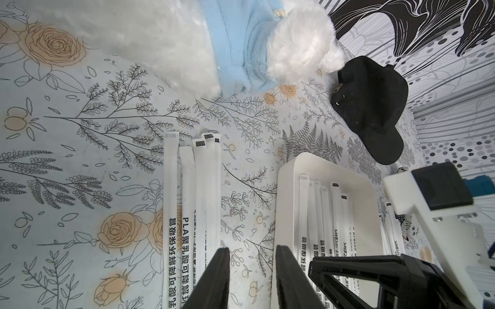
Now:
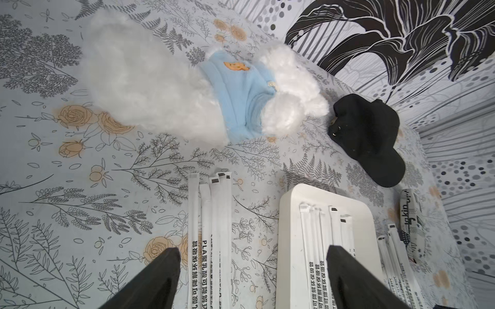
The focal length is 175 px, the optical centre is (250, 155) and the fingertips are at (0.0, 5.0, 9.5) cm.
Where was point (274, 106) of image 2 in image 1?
[289, 28]
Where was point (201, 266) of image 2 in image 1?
[181, 249]
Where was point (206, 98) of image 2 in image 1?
[188, 13]
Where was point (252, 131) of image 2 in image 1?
[251, 76]
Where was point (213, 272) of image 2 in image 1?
[197, 256]
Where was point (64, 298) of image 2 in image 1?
out of view
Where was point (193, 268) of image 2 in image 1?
[169, 252]
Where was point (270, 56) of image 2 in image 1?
out of view
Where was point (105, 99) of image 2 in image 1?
out of view
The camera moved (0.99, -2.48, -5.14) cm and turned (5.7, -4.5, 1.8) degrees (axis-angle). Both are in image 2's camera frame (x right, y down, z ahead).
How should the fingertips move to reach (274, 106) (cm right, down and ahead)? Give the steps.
In image 1: (289, 28)
Lens distortion: small
Corrected for the turn = (289, 28) rotated by (-5.7, 4.5, -1.8) degrees = (297, 49)
Disparity in y = 49 - 106 = -57 px
Pixels from centre = 49 - 155 = -106 px
Depth = (focal length · move down - pixels from centre · move ahead) / disparity = (175 · (-2.48) - (-106) · (-5.14)) / (-57) = (-434 - 544.84) / (-57) = -978.84 / (-57) = 17.2 cm
Right of the camera ≈ 2.4 cm
Down from the camera ≈ -4.6 cm
Offset = (right, down, depth) - fingertips = (2.4, -4.6, 17.2) - (0.0, 5.0, 9.5) = (2.4, -9.6, 7.7) cm
If I closed now, would that point be between the fingertips? no
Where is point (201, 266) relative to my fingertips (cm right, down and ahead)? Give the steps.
In image 1: (181, 249)
Lens distortion: small
Corrected for the turn = (181, 249) rotated by (-5.7, 4.5, -1.8) degrees = (196, 272)
Disparity in y = 272 - 266 = 6 px, too small to triangulate
Estimated depth ≈ 20.7 cm
Right of the camera ≈ -5.8 cm
Down from the camera ≈ 12.3 cm
Offset = (right, down, depth) - fingertips = (-5.8, 12.3, 20.7) - (0.0, 5.0, 9.5) = (-5.8, 7.3, 11.2) cm
If I closed now, would that point be between the fingertips? no
